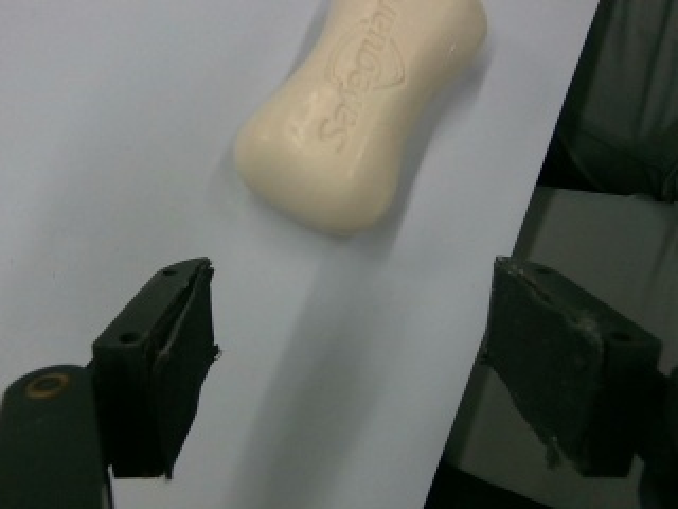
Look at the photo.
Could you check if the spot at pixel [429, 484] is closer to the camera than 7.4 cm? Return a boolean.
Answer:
false
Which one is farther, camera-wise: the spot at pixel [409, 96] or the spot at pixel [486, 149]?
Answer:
the spot at pixel [486, 149]
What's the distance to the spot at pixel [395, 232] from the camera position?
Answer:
15.7 cm
